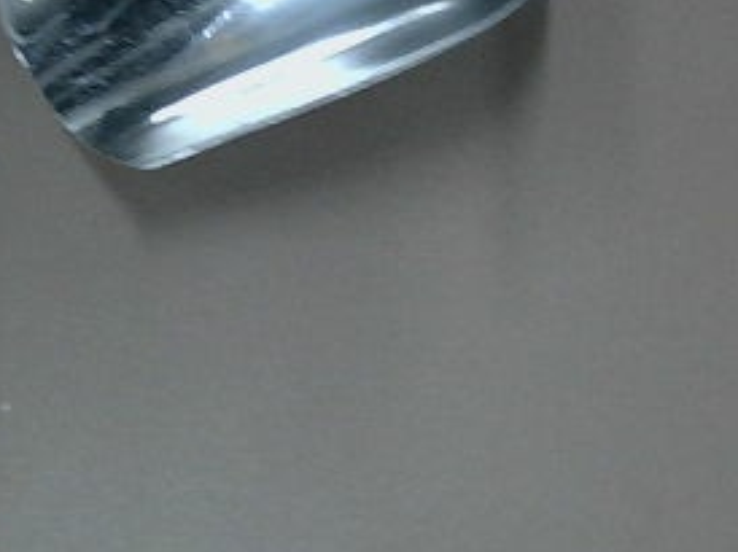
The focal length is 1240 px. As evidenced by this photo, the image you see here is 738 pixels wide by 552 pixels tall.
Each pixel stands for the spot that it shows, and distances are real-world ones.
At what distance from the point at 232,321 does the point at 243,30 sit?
0.075 metres

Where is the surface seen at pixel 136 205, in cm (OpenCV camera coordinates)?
(-5.9, -1.8, 31.4)

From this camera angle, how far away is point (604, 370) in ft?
1.091

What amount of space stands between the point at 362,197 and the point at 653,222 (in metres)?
0.076

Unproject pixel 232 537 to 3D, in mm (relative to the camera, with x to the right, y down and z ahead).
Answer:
(-35, 68, 322)

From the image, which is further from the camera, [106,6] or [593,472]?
[593,472]

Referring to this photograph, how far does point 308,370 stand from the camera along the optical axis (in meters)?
0.322

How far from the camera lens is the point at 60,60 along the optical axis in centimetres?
29.8

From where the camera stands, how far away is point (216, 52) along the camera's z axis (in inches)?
11.50

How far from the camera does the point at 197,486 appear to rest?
0.320 m

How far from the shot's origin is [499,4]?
285mm

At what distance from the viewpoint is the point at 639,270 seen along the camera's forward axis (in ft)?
1.090

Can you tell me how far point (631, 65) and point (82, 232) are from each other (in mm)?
148

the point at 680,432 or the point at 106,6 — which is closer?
the point at 106,6

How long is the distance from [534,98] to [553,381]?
0.074 metres

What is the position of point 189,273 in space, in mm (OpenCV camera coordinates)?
(-46, -1, 317)

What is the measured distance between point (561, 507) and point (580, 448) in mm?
16

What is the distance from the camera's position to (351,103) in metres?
0.320

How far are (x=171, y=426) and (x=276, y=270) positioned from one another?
4.9 cm

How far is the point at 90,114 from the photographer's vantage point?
0.299m
